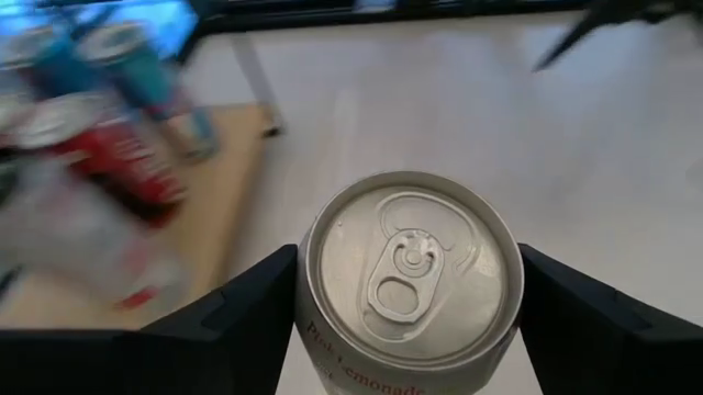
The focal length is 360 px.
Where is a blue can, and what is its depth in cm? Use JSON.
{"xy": [115, 47], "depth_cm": 28.1}
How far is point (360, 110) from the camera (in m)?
0.458
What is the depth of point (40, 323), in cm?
30.2
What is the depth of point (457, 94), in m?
0.448
